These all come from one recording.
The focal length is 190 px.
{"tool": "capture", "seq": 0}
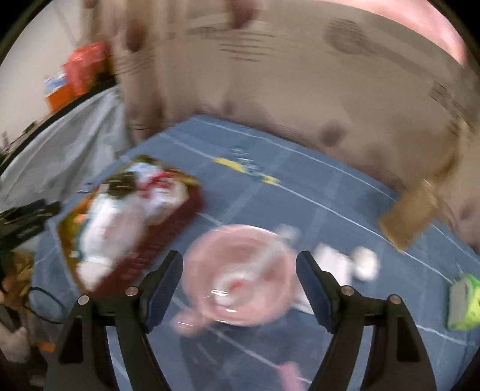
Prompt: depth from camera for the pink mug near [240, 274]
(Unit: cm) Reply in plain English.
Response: 19.3 cm.

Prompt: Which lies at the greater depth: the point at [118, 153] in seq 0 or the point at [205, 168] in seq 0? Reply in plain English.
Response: The point at [118, 153] in seq 0.

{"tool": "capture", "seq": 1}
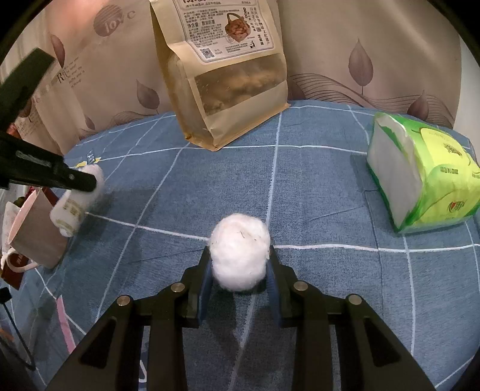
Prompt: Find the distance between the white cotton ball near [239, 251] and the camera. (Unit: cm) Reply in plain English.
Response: I'd estimate 9.4 cm.

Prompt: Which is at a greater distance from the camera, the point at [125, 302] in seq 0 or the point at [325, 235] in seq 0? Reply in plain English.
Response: Farther: the point at [325, 235] in seq 0

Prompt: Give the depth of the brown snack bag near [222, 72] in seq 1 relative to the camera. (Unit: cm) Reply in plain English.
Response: Maybe 17.0 cm.

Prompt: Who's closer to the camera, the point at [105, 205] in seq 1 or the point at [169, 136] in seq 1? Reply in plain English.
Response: The point at [105, 205] in seq 1 is closer.

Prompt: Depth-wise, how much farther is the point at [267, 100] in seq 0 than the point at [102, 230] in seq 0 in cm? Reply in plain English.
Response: Roughly 20.9 cm farther from the camera.

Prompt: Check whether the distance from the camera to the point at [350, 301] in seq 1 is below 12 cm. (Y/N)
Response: Y.

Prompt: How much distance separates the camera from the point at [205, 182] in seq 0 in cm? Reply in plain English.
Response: Its depth is about 33.6 cm.

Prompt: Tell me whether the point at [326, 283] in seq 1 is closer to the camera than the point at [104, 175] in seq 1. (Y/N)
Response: Y.

